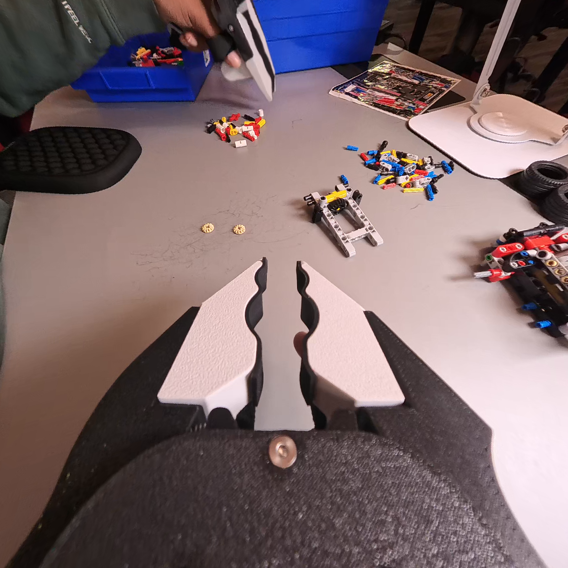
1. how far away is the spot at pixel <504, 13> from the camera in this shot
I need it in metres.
~0.293m
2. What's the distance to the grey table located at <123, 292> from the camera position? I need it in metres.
~0.225m
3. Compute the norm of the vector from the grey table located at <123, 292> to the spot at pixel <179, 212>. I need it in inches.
~4.3in
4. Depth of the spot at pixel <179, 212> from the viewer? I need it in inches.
~11.0in
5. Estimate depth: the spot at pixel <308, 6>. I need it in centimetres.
~40.5cm
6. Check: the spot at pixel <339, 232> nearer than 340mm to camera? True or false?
True
